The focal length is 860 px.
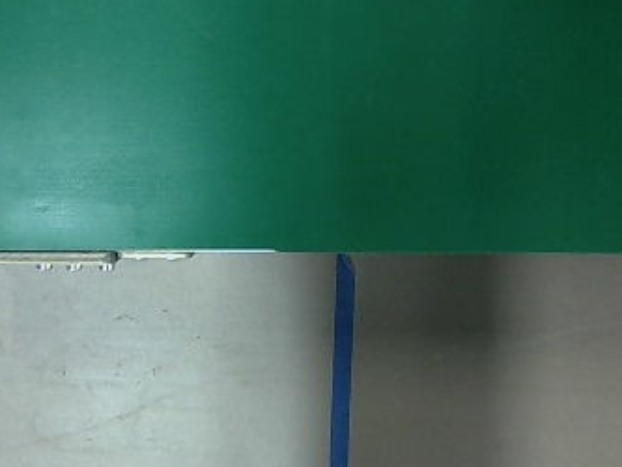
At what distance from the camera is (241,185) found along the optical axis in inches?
15.09

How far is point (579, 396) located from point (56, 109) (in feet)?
0.999

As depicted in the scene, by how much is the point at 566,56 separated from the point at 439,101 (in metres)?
0.058

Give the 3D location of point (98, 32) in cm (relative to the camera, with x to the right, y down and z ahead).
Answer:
(-9.3, -8.7, 37.1)

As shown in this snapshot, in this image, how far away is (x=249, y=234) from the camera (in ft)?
1.268

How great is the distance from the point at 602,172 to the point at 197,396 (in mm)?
233

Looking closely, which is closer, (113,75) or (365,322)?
(113,75)

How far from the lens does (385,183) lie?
385 mm

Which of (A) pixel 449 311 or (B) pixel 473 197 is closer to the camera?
(B) pixel 473 197

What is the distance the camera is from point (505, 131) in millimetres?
382

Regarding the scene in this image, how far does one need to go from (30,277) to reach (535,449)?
0.283 metres

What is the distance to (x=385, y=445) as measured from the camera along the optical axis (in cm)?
46.6

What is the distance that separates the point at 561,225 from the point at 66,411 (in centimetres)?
27.0

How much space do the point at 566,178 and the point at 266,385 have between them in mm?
188

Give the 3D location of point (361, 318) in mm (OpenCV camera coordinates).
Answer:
(26, 45, 456)

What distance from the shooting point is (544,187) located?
386 millimetres

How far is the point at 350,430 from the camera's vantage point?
1.524 feet

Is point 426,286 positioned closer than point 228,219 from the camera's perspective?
No

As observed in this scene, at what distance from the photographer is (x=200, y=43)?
14.70 inches

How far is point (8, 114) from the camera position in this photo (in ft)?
1.232

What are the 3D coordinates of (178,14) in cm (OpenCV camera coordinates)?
(-5.7, -9.5, 37.1)
